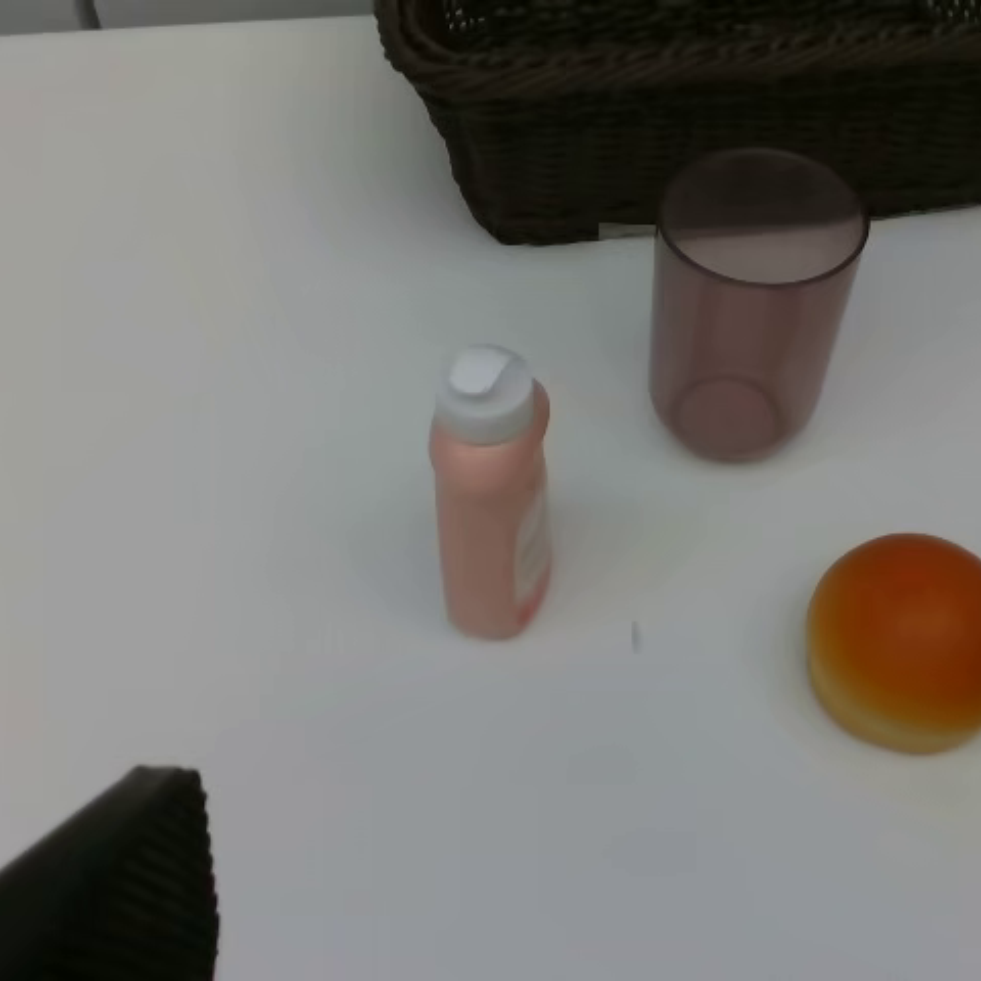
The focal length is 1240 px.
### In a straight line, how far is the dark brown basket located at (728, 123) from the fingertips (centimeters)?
40.5 centimeters

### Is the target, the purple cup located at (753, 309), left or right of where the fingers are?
Right

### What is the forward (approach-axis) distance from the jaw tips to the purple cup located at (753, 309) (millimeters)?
277 millimeters

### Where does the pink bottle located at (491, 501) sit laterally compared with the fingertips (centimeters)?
Left 2.6 centimeters

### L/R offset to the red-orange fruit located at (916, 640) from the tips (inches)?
Right 3.9 inches

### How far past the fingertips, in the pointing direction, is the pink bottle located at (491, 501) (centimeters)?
22.2 centimeters

